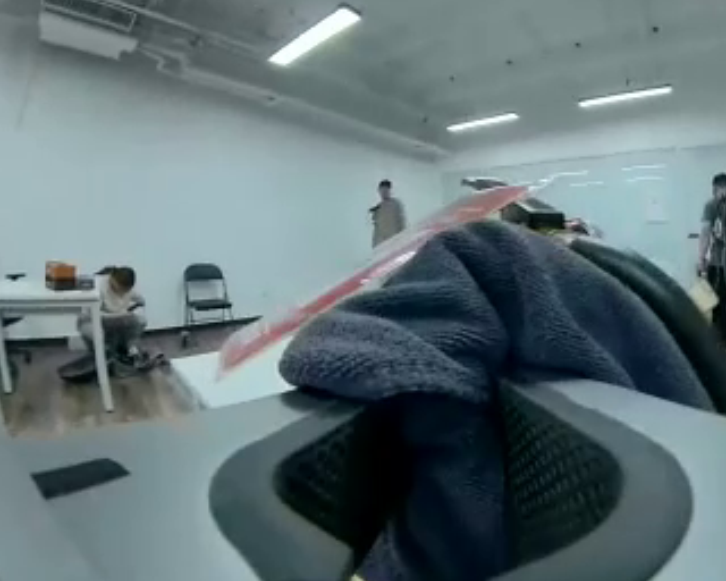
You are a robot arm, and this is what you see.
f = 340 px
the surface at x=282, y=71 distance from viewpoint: 3.8 m.
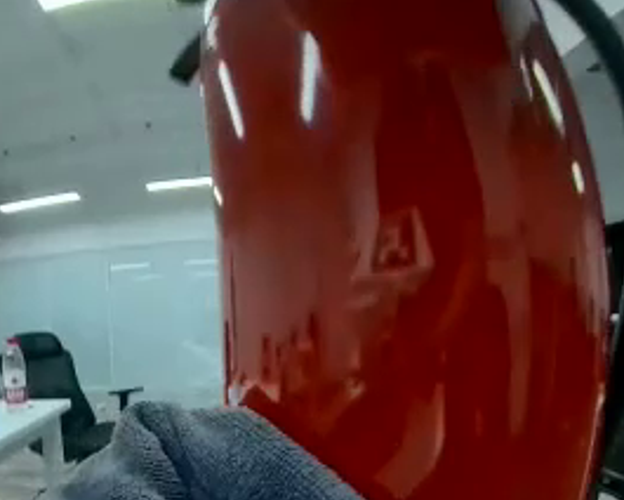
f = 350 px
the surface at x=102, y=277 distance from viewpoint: 5.1 m.
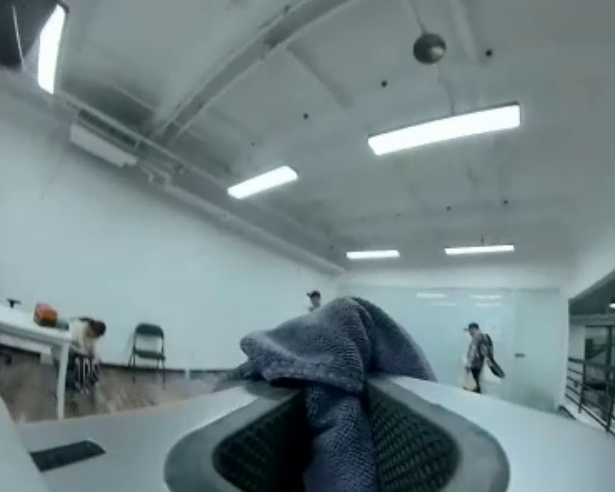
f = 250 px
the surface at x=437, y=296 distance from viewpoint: 5.1 m.
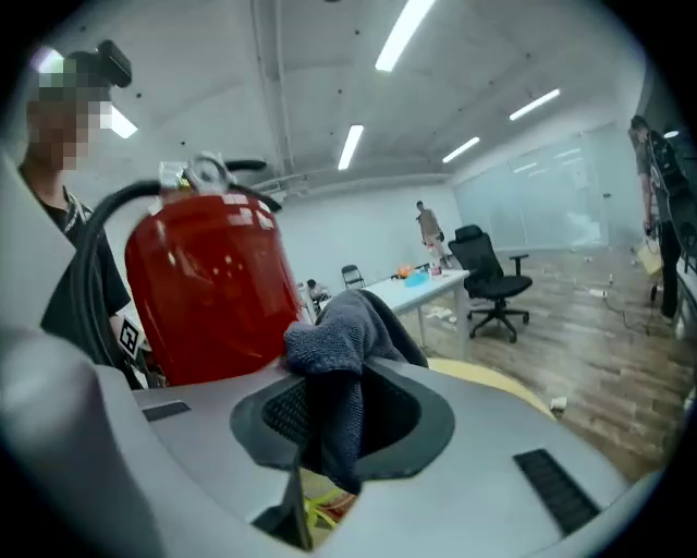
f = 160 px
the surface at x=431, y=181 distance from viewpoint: 4.9 m.
